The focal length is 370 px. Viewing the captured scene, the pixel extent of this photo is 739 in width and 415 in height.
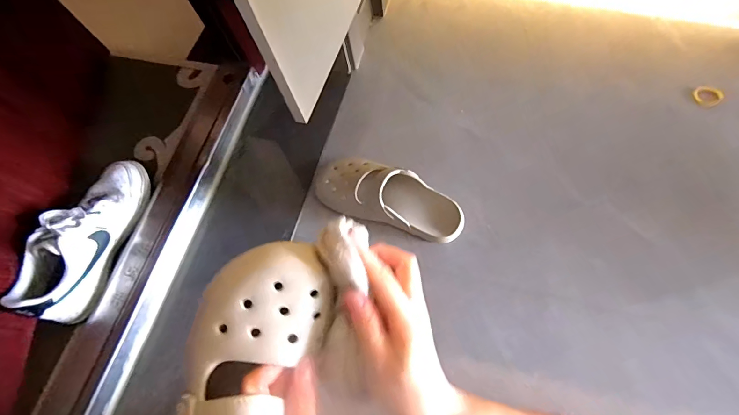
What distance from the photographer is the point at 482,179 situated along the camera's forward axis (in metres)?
0.650

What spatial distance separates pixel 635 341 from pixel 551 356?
131 millimetres

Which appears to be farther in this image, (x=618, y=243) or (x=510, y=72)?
(x=510, y=72)

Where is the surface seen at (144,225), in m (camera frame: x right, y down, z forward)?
(-0.391, 0.031, 0.667)

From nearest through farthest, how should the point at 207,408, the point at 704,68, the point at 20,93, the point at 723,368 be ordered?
the point at 207,408, the point at 723,368, the point at 20,93, the point at 704,68

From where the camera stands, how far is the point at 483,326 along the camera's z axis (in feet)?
1.844

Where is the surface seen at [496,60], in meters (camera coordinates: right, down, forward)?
(0.272, -0.314, 0.758)

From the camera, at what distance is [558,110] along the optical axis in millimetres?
711

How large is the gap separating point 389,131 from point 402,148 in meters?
0.045

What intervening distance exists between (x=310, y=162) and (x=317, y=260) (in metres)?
0.507

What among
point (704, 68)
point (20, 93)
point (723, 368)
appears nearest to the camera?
point (723, 368)

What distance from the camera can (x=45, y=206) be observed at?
0.623 m

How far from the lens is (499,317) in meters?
0.563

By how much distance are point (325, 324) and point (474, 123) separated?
53.1 cm

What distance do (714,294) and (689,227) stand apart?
108 millimetres

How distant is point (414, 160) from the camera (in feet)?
2.243

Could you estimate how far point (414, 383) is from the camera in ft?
0.875

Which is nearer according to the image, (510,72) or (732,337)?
(732,337)

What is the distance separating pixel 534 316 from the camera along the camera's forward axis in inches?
22.12

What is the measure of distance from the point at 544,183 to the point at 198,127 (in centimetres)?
65.8

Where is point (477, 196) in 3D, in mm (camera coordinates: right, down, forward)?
(191, -21, 636)

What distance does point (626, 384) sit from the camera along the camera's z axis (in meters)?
0.524

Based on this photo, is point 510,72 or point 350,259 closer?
point 350,259
